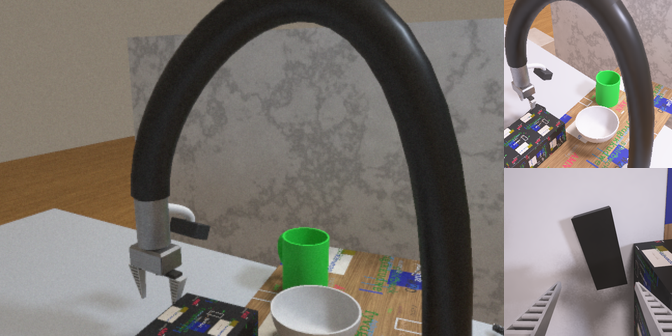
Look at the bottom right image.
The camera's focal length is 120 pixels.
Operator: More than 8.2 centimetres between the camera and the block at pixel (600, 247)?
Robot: yes
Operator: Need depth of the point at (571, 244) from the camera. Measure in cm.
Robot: 15.0 centimetres
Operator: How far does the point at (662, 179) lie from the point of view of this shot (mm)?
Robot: 114 millimetres
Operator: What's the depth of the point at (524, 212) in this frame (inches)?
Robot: 5.5 inches
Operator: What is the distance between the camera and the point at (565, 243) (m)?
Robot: 0.150 metres
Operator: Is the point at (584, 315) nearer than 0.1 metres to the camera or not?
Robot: no
